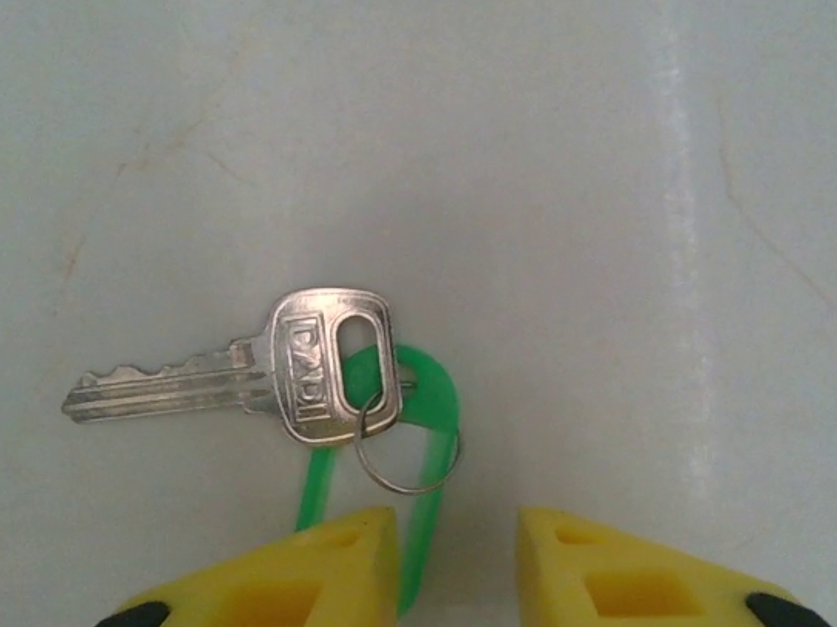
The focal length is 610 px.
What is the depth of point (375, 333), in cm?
9.8
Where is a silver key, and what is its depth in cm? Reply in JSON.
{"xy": [281, 373], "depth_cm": 9.7}
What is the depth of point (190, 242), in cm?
9.4
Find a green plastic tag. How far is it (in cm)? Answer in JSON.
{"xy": [432, 405], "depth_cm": 9.9}
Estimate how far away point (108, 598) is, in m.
0.098
